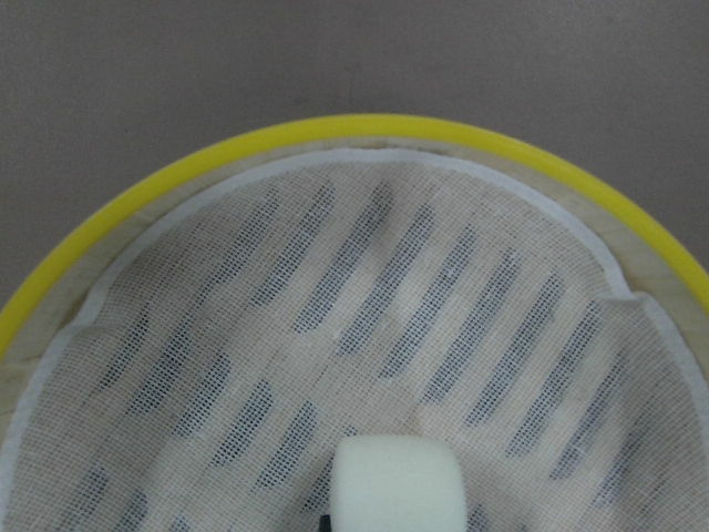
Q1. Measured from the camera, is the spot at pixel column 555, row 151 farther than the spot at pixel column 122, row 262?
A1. Yes

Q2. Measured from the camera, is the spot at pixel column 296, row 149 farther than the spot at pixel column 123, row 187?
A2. No

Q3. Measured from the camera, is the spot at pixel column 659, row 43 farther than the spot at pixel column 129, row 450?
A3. Yes

